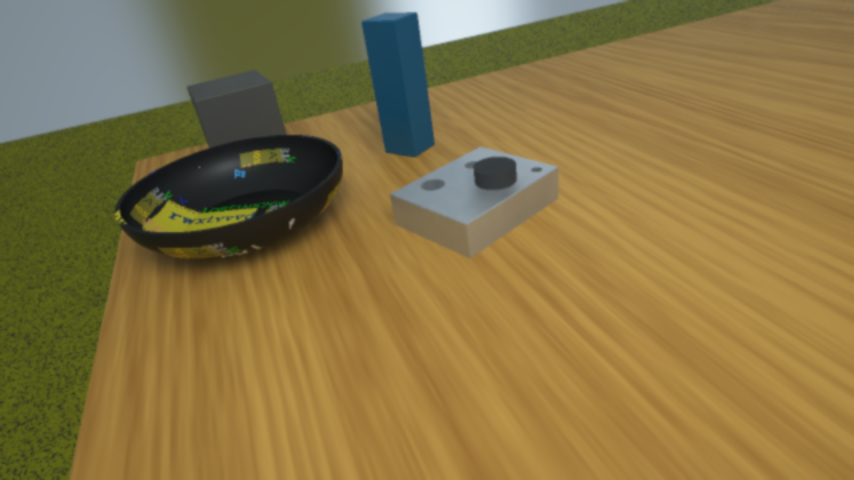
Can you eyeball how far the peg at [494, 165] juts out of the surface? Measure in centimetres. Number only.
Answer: 1.0
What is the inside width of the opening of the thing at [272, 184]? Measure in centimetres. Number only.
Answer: 13.2
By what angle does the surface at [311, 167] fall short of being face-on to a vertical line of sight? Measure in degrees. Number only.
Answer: 47
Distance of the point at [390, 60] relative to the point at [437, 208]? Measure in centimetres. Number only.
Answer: 14.2
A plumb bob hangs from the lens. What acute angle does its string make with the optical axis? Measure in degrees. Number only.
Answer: 58
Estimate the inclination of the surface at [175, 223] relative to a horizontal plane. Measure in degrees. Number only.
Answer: 31
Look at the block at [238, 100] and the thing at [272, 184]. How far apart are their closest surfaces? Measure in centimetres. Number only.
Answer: 4.4
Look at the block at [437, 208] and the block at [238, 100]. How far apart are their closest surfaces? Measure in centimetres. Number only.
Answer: 17.5
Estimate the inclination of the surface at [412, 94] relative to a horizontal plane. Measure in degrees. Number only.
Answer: 89
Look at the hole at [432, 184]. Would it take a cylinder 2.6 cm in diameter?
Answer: No
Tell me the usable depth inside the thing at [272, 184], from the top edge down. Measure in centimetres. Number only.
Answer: 3.1
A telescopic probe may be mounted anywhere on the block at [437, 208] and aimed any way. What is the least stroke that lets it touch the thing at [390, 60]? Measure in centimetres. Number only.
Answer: 6.5
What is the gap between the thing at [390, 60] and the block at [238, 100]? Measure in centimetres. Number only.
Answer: 9.0
